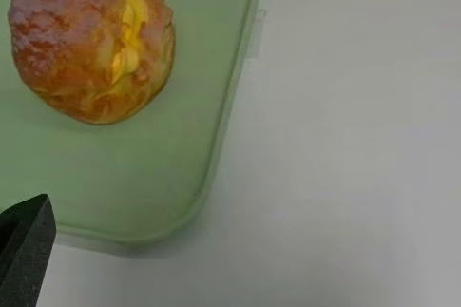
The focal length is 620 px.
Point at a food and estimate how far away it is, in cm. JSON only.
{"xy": [91, 28], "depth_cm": 26.2}
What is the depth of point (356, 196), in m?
0.281
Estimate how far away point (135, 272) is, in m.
0.283
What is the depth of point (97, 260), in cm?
28.7
